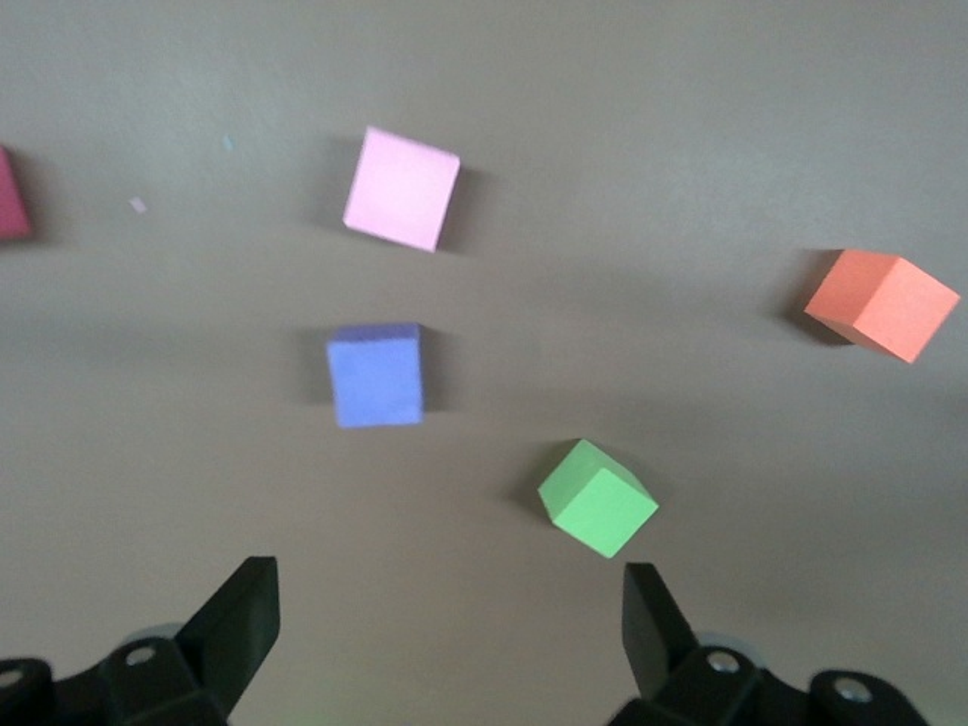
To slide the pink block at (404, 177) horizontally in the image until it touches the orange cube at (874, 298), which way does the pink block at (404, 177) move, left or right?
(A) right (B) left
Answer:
A
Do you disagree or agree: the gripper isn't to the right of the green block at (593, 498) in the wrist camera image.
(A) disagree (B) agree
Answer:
B
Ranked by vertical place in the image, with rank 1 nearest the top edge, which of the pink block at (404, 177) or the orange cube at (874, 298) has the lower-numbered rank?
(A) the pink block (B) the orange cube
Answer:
A
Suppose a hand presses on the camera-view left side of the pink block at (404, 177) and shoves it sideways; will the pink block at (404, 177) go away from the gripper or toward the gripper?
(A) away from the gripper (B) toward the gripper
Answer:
B
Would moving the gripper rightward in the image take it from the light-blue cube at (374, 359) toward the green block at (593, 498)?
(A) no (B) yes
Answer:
B
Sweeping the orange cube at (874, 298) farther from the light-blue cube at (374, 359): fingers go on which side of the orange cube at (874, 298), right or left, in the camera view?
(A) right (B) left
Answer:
B
